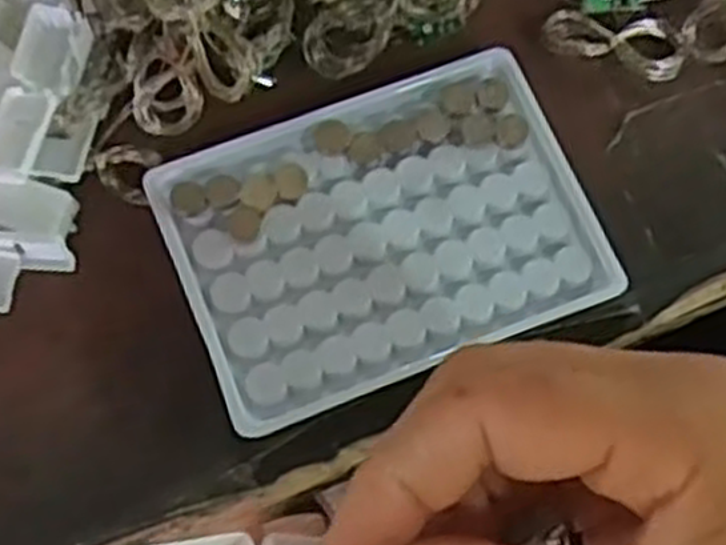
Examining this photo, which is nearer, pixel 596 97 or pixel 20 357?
pixel 20 357

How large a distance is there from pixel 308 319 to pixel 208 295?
32 mm

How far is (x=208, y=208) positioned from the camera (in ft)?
1.087

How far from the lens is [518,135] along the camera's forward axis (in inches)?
13.30

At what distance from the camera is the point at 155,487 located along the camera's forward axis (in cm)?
31.1

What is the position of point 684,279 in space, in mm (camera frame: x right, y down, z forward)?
(105, 2, 334)

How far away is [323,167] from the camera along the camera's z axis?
34.0 centimetres

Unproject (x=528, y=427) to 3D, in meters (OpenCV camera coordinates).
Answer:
(0.029, 0.027, 0.180)

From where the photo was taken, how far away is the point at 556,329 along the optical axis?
32.7 centimetres

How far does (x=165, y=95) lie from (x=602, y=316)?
16.2 centimetres

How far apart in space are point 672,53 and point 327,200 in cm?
13.3

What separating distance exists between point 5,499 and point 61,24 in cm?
14.7

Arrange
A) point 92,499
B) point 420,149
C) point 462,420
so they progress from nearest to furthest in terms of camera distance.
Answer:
1. point 462,420
2. point 92,499
3. point 420,149

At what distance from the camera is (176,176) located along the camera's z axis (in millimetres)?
334

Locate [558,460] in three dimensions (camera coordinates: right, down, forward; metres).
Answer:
(0.035, 0.033, 0.179)

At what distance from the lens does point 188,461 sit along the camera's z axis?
0.314m

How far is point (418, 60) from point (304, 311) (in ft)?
0.335

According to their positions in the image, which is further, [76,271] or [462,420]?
[76,271]

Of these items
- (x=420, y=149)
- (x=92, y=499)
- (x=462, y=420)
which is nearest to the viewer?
(x=462, y=420)

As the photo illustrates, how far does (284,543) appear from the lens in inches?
7.52

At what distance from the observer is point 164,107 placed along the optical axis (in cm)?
35.1

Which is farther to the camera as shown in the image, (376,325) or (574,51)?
(574,51)

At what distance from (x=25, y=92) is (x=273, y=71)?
3.19 inches
